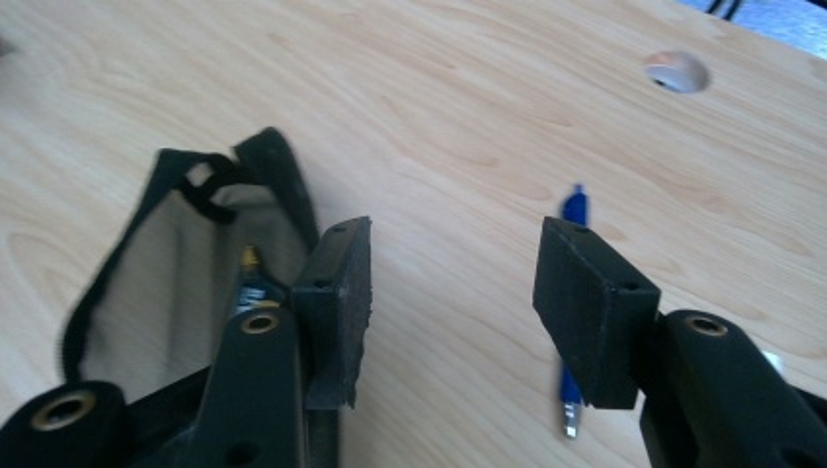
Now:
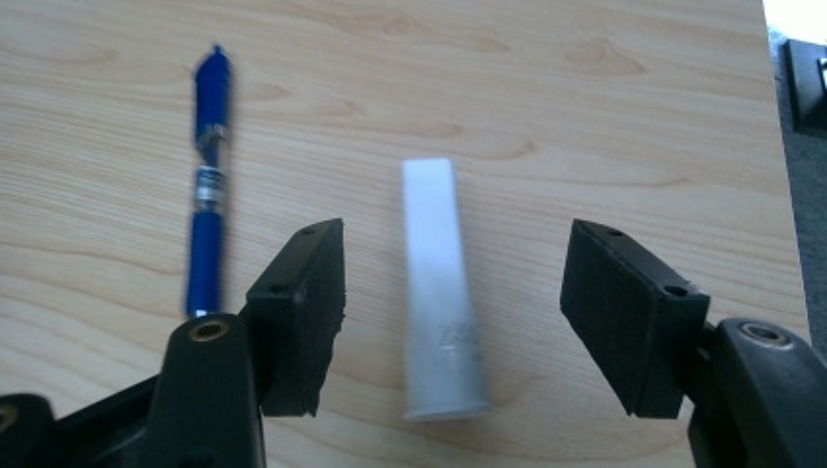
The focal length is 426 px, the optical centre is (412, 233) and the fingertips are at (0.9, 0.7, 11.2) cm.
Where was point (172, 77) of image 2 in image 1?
[537, 195]
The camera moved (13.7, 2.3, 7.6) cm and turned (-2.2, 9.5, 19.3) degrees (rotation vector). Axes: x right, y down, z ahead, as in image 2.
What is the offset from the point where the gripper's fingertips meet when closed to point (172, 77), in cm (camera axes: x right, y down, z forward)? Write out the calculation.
In image 1: (537, 195)
Lens distortion: small
With the camera's turn undone = (537, 195) rotated by (2.2, -9.5, -19.3) degrees = (443, 153)
Disparity in x = 443 - 172 = 271 px
Pixels from centre = 443 - 412 = 31 px
Depth = (focal length · move right - pixels from centre · move ahead) / disparity = (426 · 13.7 - 31 · 7.6) / 271 = (5836.2 - 235.6) / 271 = 5600.6 / 271 = 20.7 cm
Right of the camera ≈ -11.8 cm
Down from the camera ≈ -7.7 cm
Offset = (right, down, depth) - fingertips = (-11.8, -7.7, 20.7) - (0.9, 0.7, 11.2) = (-12.7, -8.4, 9.5) cm
Would closing now pinch that exact spot? no
